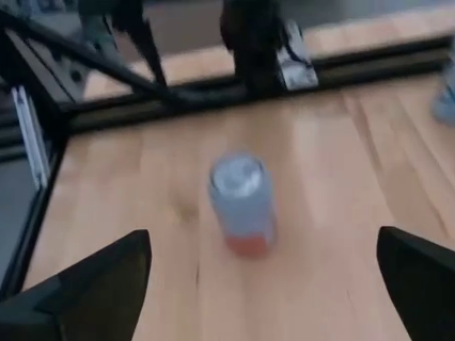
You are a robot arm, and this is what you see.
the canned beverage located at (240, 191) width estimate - 5.7 centimeters
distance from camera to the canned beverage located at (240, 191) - 32.4 centimeters
